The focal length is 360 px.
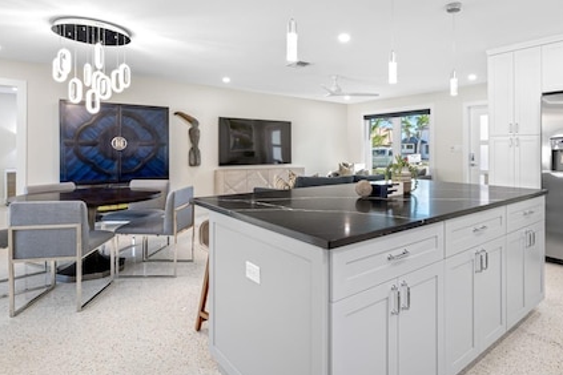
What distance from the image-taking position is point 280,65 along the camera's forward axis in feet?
17.2

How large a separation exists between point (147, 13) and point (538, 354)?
13.0 feet

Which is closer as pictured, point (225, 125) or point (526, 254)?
point (526, 254)

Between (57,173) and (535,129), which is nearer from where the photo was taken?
(535,129)

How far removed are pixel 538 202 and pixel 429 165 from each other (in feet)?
17.1

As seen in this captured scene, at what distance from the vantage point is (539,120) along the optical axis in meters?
3.55

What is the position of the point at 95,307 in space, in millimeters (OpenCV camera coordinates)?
(-1393, 898, 3066)

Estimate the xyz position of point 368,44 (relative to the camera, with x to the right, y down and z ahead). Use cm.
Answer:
(103, -169, 402)

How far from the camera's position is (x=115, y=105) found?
5.87 m

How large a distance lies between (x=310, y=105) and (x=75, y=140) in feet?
16.0

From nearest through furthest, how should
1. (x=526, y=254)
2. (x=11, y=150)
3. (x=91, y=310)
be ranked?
(x=526, y=254) → (x=91, y=310) → (x=11, y=150)

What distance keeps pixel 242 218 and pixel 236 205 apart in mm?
293

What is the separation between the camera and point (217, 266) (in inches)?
79.8

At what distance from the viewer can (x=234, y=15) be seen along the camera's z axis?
3272 mm

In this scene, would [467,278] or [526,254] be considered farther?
[526,254]

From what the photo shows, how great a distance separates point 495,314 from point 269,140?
618 centimetres

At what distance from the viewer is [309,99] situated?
27.6 feet

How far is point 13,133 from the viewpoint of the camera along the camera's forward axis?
346 inches

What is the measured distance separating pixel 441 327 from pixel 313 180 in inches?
130

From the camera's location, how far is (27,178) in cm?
546

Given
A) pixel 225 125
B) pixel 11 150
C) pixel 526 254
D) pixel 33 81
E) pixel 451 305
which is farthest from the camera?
pixel 11 150

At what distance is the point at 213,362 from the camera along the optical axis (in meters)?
2.25

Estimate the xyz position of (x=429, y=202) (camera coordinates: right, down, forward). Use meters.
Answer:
(0.88, 0.09, 2.06)
